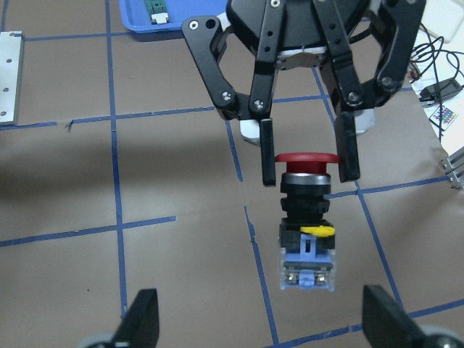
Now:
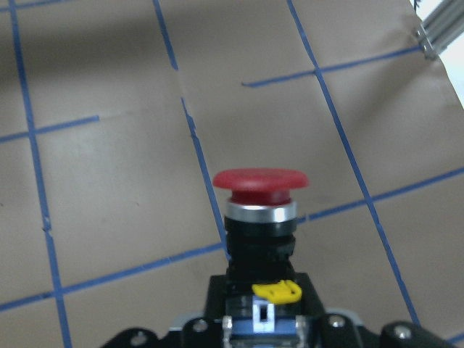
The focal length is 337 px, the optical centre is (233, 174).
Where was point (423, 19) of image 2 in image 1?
[449, 154]
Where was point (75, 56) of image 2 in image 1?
[160, 164]
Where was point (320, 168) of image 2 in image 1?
[361, 280]
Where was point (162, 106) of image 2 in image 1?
[228, 212]
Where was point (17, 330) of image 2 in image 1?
out of view
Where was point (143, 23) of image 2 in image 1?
[216, 140]
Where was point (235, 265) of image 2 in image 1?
moved
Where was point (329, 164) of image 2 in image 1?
[369, 277]
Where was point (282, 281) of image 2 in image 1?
moved
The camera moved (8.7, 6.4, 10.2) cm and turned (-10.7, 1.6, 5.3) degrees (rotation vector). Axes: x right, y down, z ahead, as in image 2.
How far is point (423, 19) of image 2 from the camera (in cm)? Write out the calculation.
Same point in image 1: (449, 154)
Lens distortion: small
Corrected for the turn = (449, 154) rotated by (10.7, -1.6, -5.3) degrees = (437, 70)
Shift in y = 70 − 19 = 51 px
Pixels from centre = 70 − 174 = -104 px
Depth = (focal length × move down − pixels from centre × move ahead) ÷ shift = (337 × 6.4 − (-104) × 10.2) ÷ 51 = (2156.8 − (-1060.8)) ÷ 51 = 3217.6 ÷ 51 = 63.1 cm
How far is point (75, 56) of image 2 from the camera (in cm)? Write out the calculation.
Same point in image 1: (160, 164)
Lens distortion: small
Corrected for the turn = (160, 164) rotated by (10.7, -1.6, -5.3) degrees = (145, 107)
Shift in x = 145 − 75 = 70 px
Pixels from centre = 145 − 233 = -88 px
Depth = (focal length × move right − pixels from centre × move ahead) ÷ shift = (337 × 8.7 − (-88) × 10.2) ÷ 70 = (2931.9 − (-897.6)) ÷ 70 = 3829.5 ÷ 70 = 54.7 cm
